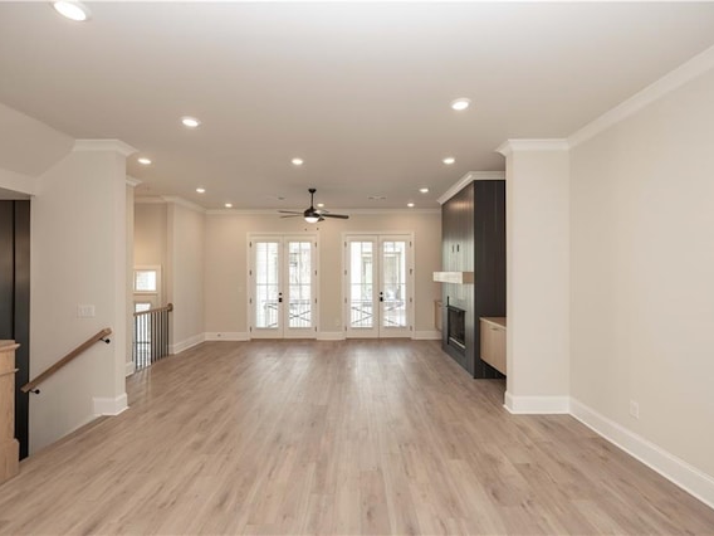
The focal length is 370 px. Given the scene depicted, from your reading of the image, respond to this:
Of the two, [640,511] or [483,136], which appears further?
[483,136]

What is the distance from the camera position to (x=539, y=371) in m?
4.13

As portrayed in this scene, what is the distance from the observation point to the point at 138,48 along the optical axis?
2351mm

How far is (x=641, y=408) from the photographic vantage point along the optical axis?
3.06 m

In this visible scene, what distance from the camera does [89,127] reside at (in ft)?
12.1

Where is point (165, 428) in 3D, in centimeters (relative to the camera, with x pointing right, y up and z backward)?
(-192, -161, -370)

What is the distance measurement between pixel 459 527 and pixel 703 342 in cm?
207

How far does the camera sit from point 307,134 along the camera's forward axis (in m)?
3.83

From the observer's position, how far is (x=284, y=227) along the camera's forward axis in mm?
8633

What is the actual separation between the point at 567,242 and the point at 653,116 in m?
1.49

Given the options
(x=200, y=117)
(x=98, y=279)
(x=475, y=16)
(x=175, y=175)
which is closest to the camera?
(x=475, y=16)

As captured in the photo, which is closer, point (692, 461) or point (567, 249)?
point (692, 461)

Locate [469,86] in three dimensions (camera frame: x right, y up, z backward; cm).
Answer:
(87, 141, -286)

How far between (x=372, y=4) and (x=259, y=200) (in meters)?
5.85

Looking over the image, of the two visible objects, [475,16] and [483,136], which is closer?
[475,16]

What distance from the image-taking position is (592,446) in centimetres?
331

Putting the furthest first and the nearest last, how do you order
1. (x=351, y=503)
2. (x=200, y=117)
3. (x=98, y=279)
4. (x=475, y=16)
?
(x=98, y=279) → (x=200, y=117) → (x=351, y=503) → (x=475, y=16)

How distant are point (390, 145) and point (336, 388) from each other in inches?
126

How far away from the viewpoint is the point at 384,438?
11.4 feet

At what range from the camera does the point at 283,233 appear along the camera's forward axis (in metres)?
8.63

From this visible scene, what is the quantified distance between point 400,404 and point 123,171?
4.25m

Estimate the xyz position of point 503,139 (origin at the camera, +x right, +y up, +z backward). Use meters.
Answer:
(1.60, 1.41, -4.02)

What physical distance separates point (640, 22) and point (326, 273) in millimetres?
7082
